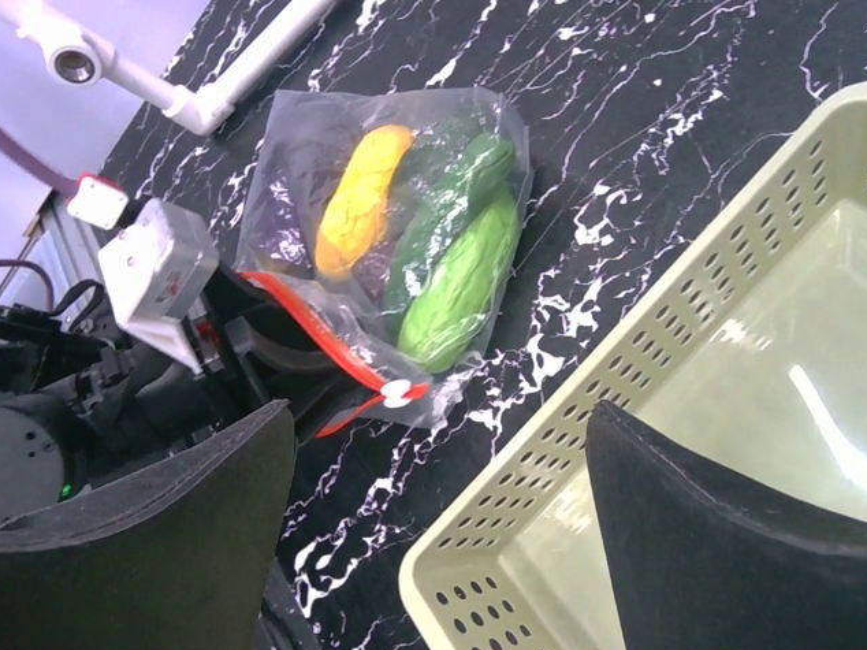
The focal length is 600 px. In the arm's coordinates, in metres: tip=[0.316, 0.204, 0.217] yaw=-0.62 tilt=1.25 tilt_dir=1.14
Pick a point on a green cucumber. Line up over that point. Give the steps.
Green cucumber: at (447, 315)
Spot straight below the gripper: (633, 473)
Offset right in the picture ≈ -0.089 m
Offset up in the picture ≈ 0.094 m
Picture right, in the arm's axes = (cos(yaw), sin(yaw)) = (cos(-0.62), sin(-0.62)) = (0.814, -0.581)
Picture up, in the arm's axes = (-sin(yaw), cos(yaw)) = (0.581, 0.814)
Move = offset right × picture right + offset up × picture up = -0.089 × (0.814, -0.581) + 0.094 × (0.581, 0.814) = (-0.018, 0.128) m
Goal = tip + move = (0.316, 0.204) + (-0.018, 0.128) = (0.298, 0.332) m
Distance to move = √((-0.018)² + 0.128²) = 0.129 m
Lined up before moving (within 0.02 m)? 0.129 ≥ 0.02, so no
